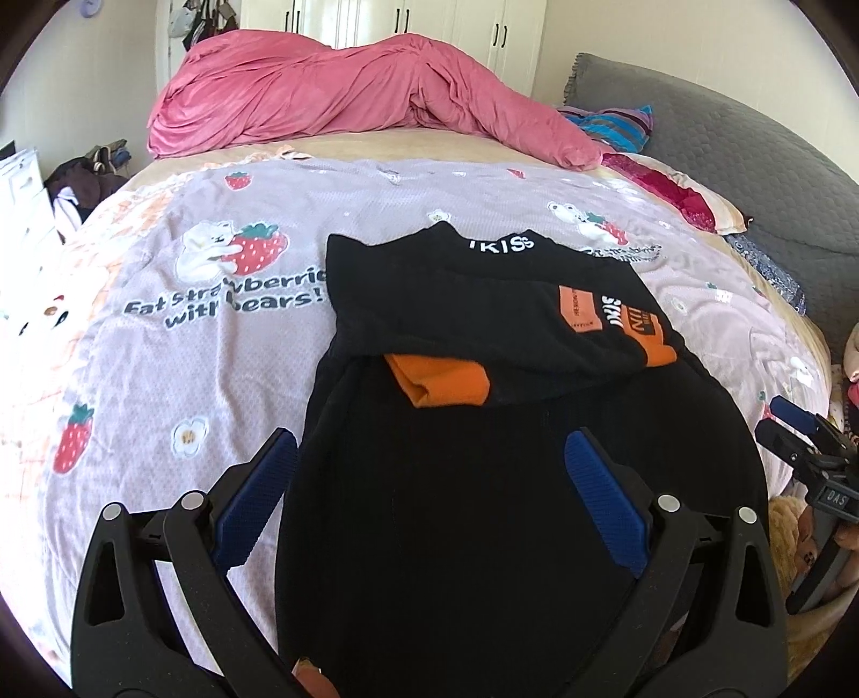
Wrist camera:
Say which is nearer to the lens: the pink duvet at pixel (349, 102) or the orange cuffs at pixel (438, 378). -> orange cuffs
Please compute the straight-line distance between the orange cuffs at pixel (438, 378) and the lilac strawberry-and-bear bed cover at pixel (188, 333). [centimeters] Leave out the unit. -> 23.1
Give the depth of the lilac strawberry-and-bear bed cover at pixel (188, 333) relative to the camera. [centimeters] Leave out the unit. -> 24.5
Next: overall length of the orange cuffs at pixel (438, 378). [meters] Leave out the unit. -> 0.066
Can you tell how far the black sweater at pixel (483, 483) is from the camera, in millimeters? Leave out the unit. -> 184
